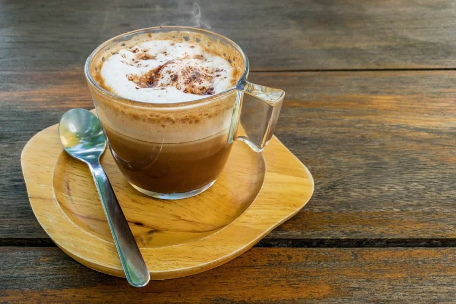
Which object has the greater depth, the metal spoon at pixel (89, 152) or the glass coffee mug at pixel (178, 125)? The metal spoon
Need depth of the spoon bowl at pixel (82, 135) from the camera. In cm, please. 38.3cm
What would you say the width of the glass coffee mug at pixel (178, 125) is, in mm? 90mm
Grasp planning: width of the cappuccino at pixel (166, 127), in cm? 8.3cm
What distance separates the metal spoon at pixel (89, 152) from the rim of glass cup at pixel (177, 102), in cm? 9.5cm
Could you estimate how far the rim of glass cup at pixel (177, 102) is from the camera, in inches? 12.0in
